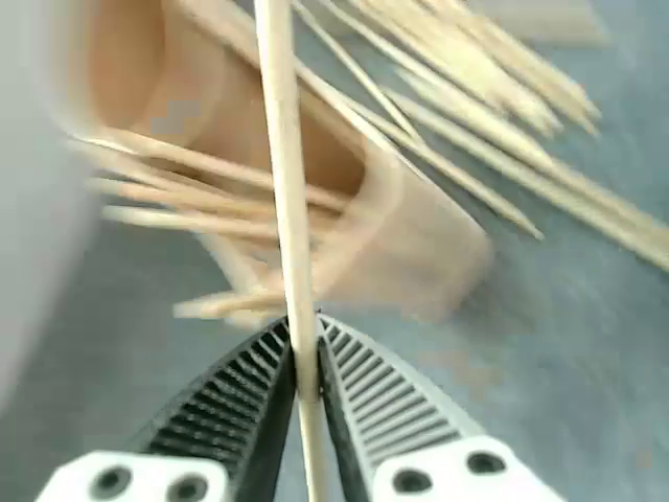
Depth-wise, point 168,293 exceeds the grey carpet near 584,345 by 19.0 cm.
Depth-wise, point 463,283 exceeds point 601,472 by 5.0 cm.
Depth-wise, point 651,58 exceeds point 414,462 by 18.1 cm.
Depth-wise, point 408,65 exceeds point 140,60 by 11.5 cm.
